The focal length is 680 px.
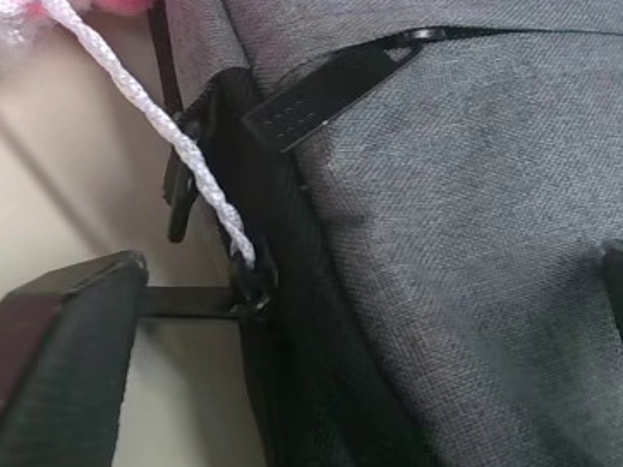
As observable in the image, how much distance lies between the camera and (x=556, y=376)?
0.314 ft

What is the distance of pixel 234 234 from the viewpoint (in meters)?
0.101

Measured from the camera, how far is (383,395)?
0.290 ft

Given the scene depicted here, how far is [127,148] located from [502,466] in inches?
3.41

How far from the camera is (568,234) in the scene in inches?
4.14

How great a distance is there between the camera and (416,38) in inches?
4.30

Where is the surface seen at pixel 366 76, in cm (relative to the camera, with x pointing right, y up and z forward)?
(0.8, 2.4, 10.2)

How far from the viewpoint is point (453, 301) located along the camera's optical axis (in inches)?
3.66

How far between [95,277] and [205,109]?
0.035 metres

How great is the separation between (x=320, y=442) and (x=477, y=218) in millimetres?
40

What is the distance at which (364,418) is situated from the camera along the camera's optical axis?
92mm

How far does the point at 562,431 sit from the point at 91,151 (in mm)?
92

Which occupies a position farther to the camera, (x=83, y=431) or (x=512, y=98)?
(x=512, y=98)

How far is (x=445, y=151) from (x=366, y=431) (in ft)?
0.140

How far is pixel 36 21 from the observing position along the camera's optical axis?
0.124 metres

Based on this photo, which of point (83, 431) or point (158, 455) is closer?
point (83, 431)

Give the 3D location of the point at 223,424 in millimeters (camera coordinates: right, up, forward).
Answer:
(-14, -31, 112)

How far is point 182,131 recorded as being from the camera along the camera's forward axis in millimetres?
106

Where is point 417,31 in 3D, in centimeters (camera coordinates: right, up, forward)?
(1.7, 3.3, 11.0)
